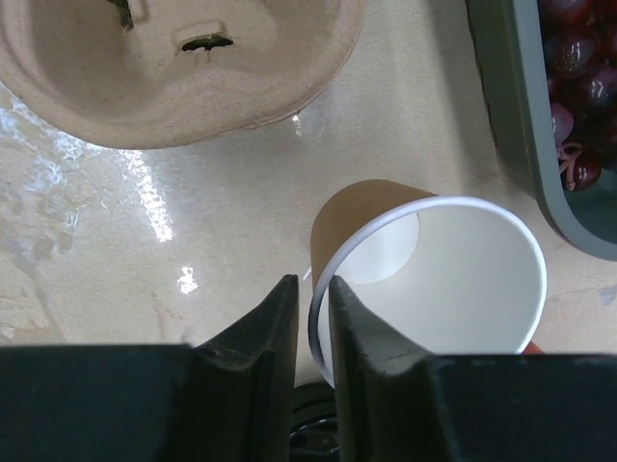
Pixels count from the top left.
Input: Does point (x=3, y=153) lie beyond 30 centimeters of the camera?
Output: no
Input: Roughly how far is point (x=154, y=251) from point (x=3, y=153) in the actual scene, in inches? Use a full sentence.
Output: Point (x=154, y=251) and point (x=3, y=153) are 3.2 inches apart.
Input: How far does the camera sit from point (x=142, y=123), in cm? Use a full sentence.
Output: The estimated depth of point (x=142, y=123) from the camera is 10.8 centimeters.
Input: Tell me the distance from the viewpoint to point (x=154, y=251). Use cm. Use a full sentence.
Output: Point (x=154, y=251) has a depth from the camera of 20.6 centimeters.
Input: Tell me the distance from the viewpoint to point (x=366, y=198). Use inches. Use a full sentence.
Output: The distance from the camera to point (x=366, y=198) is 6.2 inches.
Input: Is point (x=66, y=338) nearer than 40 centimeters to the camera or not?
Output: yes
